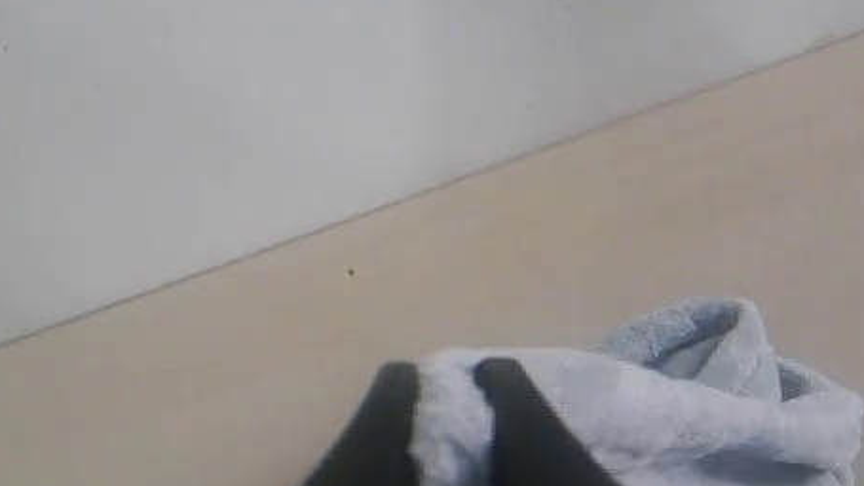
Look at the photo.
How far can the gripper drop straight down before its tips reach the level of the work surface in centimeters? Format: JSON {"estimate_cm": 42.0}
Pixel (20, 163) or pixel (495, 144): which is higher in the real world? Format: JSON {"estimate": "pixel (20, 163)"}
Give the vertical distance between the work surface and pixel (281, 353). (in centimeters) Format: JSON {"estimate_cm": 0.0}
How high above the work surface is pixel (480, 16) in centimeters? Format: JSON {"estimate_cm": 14.1}
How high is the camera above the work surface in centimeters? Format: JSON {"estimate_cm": 53.3}
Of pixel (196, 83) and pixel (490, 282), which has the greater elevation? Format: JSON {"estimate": "pixel (196, 83)"}
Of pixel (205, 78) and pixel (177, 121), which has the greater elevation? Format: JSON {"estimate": "pixel (205, 78)"}
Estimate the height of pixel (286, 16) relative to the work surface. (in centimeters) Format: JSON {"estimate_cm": 19.3}
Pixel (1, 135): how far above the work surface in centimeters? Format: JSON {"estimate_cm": 18.2}
